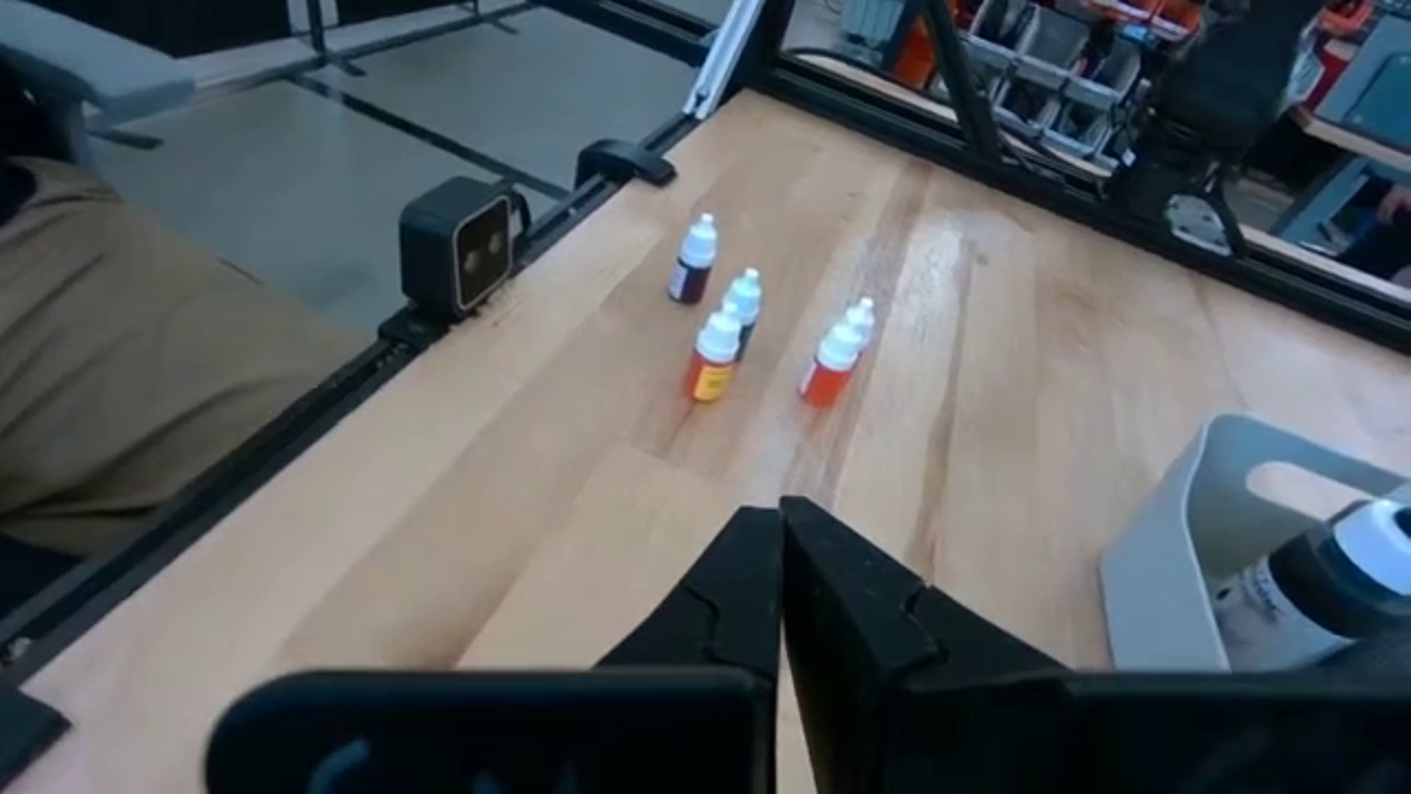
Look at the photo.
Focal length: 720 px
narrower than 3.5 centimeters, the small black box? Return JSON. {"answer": false}
